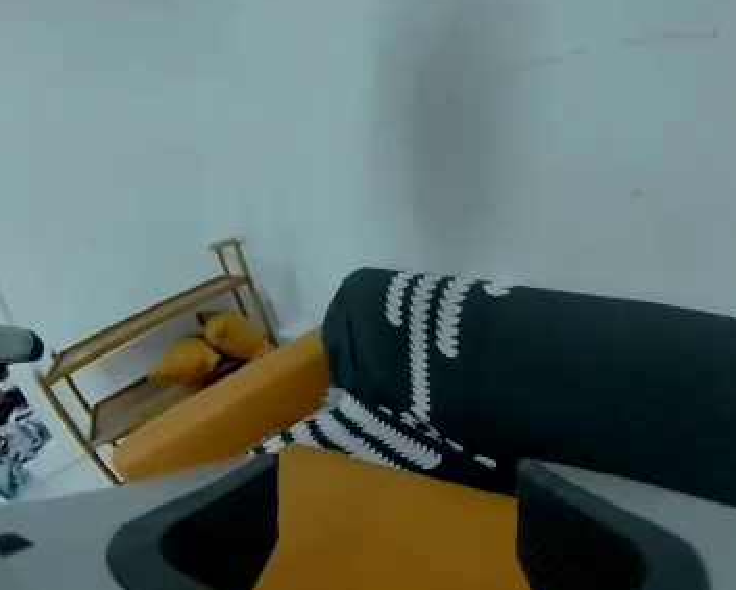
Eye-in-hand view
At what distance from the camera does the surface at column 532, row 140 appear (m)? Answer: approximately 0.330 meters
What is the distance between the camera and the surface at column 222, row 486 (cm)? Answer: approximately 6.2 centimeters
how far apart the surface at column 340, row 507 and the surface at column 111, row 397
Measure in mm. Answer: approximately 1033 millimeters
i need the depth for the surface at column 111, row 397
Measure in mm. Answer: approximately 904 millimeters
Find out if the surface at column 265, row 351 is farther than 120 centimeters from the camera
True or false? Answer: false
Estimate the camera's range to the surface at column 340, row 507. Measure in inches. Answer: approximately 12.7 inches
